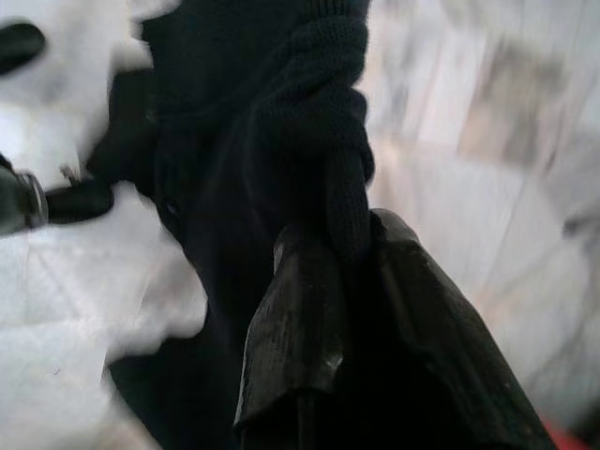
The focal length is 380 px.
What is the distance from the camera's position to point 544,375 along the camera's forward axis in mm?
991

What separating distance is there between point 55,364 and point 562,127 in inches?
48.43

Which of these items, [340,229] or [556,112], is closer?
[340,229]

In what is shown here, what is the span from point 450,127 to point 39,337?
3.038ft

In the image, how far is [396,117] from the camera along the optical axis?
0.810m

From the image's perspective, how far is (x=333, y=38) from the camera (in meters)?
0.082

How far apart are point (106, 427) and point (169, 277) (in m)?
0.318

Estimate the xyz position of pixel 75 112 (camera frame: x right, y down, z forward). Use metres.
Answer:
(-0.375, -0.187, 0.641)

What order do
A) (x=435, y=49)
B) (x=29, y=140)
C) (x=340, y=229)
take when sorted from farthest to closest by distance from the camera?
(x=435, y=49) > (x=29, y=140) > (x=340, y=229)

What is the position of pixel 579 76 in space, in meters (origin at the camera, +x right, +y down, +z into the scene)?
(0.692, -0.358, 0.924)

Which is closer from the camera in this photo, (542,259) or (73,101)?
(73,101)

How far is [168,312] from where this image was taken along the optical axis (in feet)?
2.441

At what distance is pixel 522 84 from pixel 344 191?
1.015m

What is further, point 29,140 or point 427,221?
point 427,221

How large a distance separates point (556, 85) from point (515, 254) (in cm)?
42.0

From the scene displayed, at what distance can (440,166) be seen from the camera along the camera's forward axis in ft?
2.804

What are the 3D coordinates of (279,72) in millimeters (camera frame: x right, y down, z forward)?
(-4, -37, 94)

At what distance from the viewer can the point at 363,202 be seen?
75 mm

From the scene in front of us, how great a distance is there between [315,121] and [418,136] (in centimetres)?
81.2

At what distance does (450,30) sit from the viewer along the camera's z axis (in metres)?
0.822

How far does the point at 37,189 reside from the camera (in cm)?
49.1

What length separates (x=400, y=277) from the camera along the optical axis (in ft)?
0.208

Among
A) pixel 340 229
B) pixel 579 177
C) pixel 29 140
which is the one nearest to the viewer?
pixel 340 229
